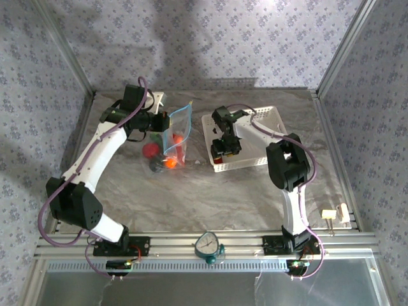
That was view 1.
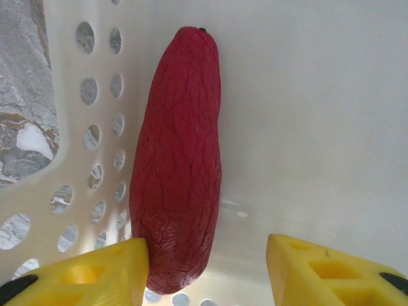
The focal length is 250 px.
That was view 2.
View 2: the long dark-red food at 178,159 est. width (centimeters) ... 3.1
